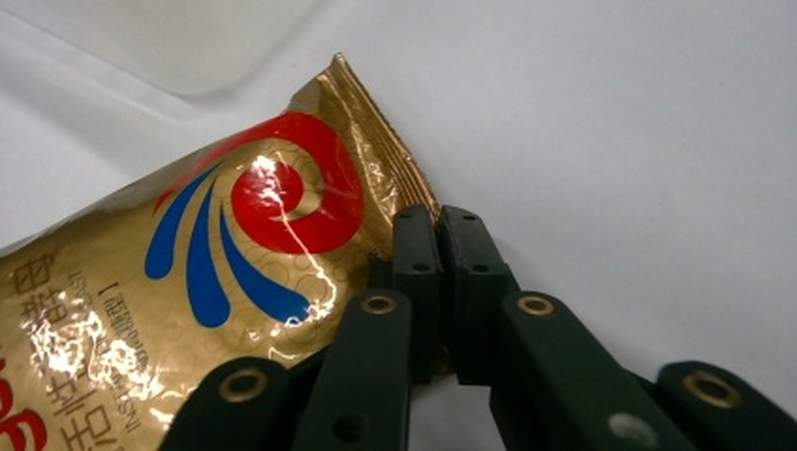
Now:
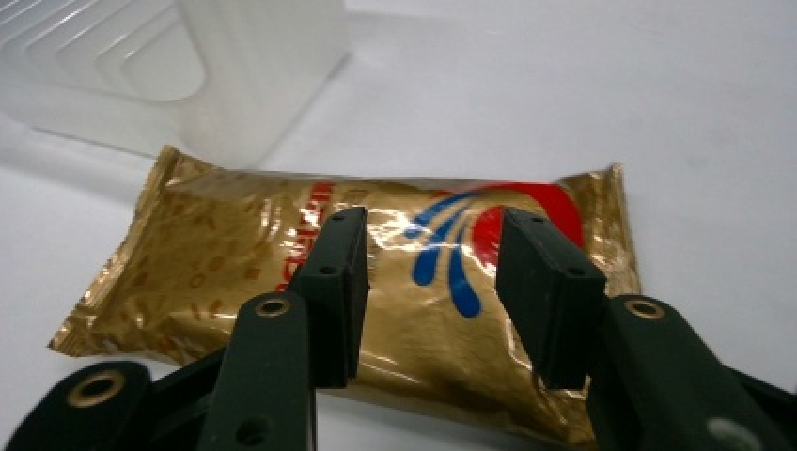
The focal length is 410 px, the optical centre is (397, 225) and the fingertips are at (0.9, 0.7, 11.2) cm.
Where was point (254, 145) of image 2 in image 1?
[233, 63]
